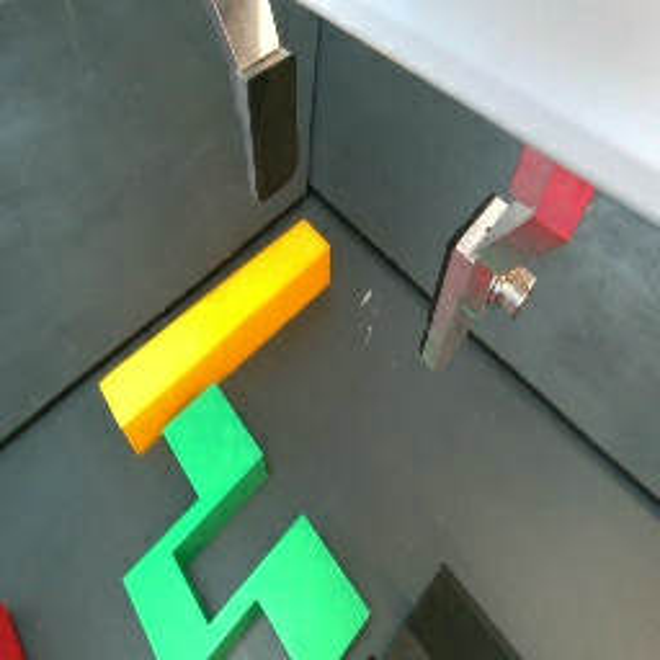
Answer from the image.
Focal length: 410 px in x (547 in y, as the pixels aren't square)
How far is it from point (632, 596) over to the bar seen at (223, 333) in inches?
12.4 inches
Give me the range from the camera to point (632, 596). Use inches.
Roughly 10.4 inches from the viewpoint.
What is the true 3D distance from point (52, 377) to point (81, 478) in inches?
My estimate is 2.7 inches.
Point (424, 166) is how far from the camera in inches?
Looks like 14.7 inches.
What is the distance between the camera and the bar seen at (223, 333) in inches?
Around 12.4 inches.
the depth at point (52, 377) in inches?
12.6 inches, roughly.
